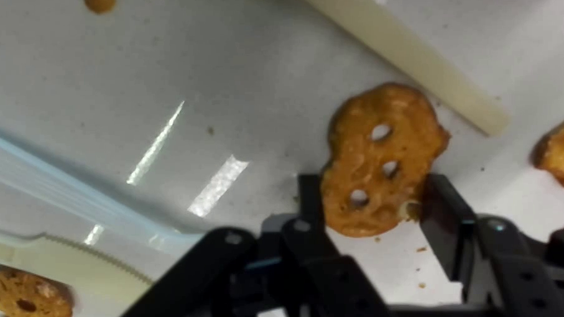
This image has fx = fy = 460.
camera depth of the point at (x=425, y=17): 14.2 cm
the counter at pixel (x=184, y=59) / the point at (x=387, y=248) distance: 10.7 cm
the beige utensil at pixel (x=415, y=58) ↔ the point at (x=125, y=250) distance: 12.9 cm
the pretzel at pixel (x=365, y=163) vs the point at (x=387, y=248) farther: The point at (x=387, y=248)
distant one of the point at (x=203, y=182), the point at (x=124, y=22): The point at (x=203, y=182)
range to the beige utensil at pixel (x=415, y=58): 14.8 cm
